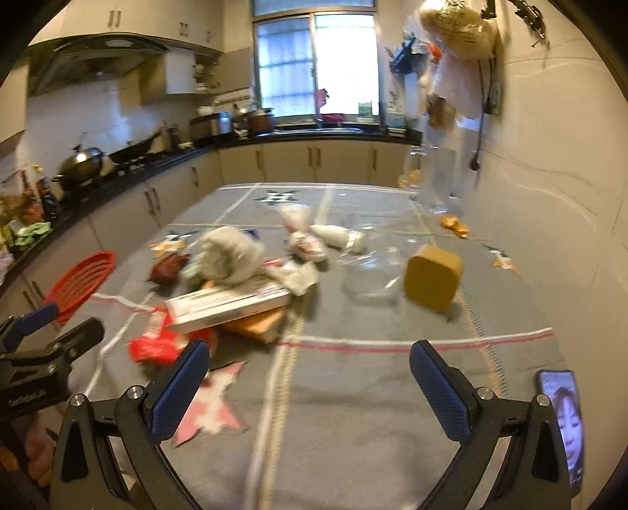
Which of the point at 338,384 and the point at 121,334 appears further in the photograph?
the point at 121,334

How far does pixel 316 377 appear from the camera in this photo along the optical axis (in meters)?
0.205

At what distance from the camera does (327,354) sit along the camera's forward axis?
0.226 meters

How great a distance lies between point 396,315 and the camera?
264 mm

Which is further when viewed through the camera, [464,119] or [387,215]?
[464,119]

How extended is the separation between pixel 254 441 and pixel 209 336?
11.2 centimetres

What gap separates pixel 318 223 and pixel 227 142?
1.500m

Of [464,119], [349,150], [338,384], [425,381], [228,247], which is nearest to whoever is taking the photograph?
[425,381]

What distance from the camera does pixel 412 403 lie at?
0.176 meters

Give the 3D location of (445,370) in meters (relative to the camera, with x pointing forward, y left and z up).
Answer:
(0.077, -0.053, -0.039)

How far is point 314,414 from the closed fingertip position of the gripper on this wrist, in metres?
0.096

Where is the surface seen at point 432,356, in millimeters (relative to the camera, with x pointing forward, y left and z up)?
(88, -52, -36)

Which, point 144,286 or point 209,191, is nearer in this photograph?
point 144,286

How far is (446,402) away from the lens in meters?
0.068

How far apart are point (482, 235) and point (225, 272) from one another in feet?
1.647

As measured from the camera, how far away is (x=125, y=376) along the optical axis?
0.185 m

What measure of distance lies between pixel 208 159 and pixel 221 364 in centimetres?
159.4

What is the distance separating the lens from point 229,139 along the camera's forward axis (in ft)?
5.006

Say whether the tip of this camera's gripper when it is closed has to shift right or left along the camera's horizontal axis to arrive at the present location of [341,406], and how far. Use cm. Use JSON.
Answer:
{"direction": "right", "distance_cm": 2.6}

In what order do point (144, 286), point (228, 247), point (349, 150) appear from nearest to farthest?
point (228, 247) → point (144, 286) → point (349, 150)

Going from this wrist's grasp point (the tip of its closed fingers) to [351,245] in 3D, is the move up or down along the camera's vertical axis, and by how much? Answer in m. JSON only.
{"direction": "up", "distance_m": 0.075}

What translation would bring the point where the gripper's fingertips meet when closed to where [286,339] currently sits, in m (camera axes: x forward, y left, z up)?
(0.112, 0.025, -0.035)

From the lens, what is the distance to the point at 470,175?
0.680 m

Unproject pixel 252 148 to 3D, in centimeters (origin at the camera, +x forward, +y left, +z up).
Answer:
(150.9, 40.6, 86.6)

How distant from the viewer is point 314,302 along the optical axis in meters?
0.285

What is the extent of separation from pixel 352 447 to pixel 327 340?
11.3 centimetres

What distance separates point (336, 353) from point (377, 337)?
4.9 centimetres
